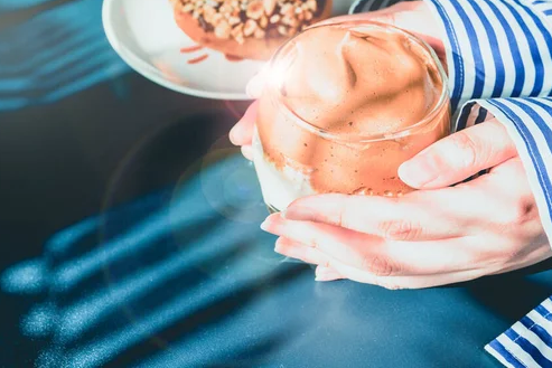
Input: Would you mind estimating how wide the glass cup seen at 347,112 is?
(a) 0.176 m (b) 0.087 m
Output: b
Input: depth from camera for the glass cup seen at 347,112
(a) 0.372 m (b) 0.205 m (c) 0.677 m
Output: a
